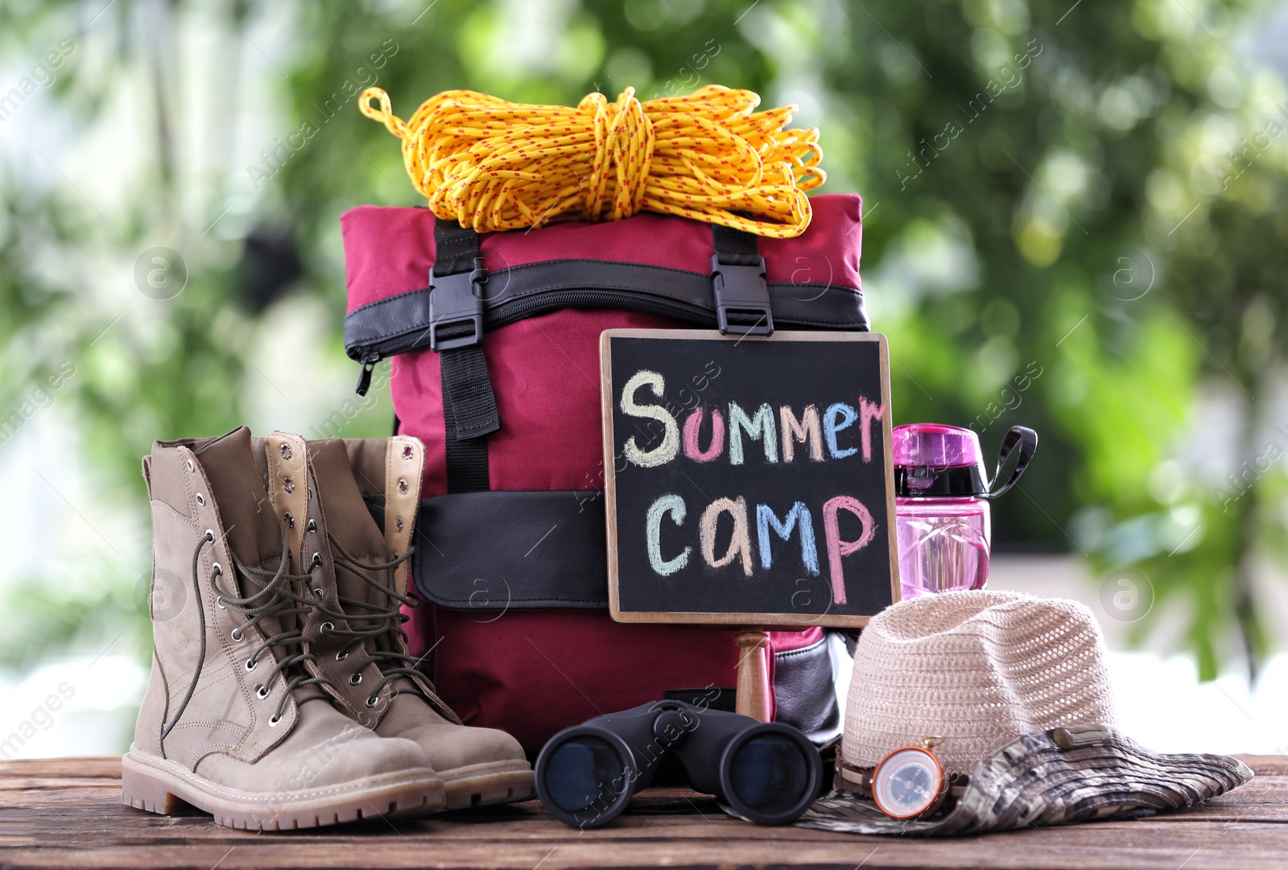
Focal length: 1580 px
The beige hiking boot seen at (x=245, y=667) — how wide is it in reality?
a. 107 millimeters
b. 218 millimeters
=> a.
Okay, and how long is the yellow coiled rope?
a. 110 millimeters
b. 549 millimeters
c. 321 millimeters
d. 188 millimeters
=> c.
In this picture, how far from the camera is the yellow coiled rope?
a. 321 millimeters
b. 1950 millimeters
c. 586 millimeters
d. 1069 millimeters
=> d.
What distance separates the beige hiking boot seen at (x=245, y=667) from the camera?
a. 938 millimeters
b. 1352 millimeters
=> a.
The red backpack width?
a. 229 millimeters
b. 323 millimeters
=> b.
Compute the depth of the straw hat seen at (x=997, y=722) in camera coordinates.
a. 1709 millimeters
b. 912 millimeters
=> b.
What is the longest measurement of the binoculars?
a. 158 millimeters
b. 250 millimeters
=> a.
